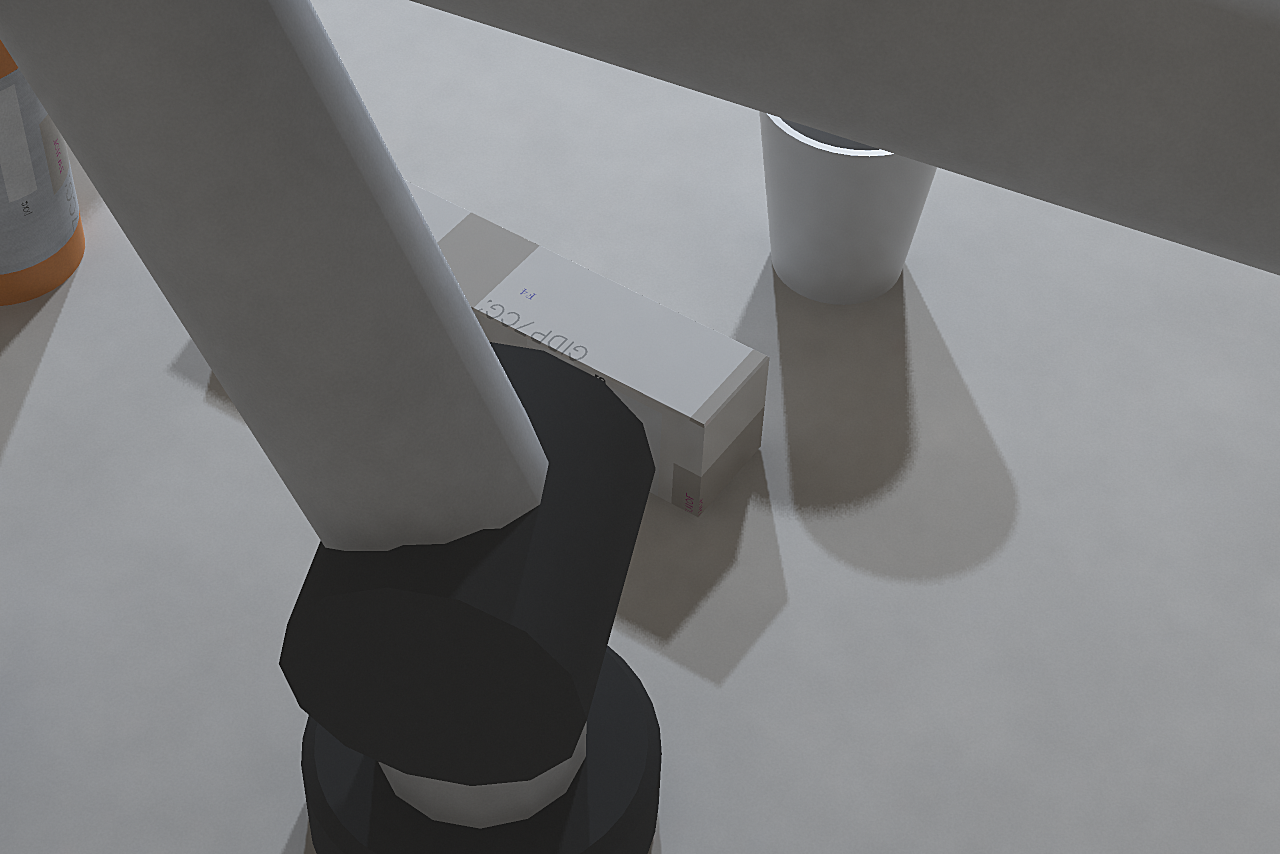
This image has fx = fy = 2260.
Query: how about the point at (x=18, y=651), is it farther than 50cm from the camera
Return a boolean.
Result: True
Query: What distance is the point at (x=497, y=226) from the camera at?
Result: Approximately 77.6cm.
Query: How far into the scene is the point at (x=605, y=670), counting from the camera?
Result: Approximately 66.0cm.
